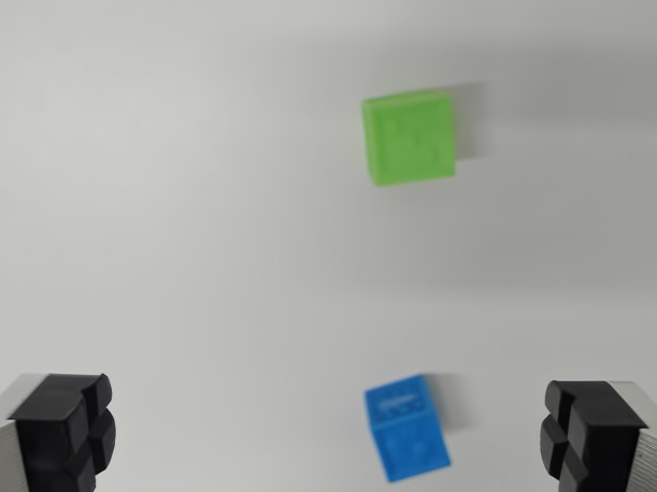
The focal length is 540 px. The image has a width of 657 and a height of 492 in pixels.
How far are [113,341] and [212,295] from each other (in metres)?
0.09

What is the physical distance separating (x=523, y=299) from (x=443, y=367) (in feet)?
0.29

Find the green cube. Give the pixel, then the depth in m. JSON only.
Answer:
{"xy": [410, 136], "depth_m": 0.360}

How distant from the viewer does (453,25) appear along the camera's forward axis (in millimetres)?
386

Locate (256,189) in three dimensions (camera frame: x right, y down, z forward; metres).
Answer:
(-0.055, -0.043, 0.418)

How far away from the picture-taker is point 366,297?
44.4 cm

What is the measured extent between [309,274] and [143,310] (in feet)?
0.45

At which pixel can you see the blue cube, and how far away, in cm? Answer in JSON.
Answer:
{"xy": [406, 428], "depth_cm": 42.1}

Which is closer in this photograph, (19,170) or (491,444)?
(19,170)

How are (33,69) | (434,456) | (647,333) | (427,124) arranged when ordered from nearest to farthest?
(427,124) → (33,69) → (434,456) → (647,333)

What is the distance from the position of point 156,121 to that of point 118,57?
49 mm

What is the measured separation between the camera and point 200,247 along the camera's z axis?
0.43m

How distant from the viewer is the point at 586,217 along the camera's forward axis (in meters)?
0.43

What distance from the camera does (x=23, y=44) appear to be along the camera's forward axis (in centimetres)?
38.7

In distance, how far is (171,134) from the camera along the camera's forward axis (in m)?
0.41

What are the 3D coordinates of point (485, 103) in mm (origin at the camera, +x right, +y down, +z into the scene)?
(116, -105, 401)

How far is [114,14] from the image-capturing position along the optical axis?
382 mm

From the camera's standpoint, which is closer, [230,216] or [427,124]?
[427,124]

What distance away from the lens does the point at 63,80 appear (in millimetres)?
394
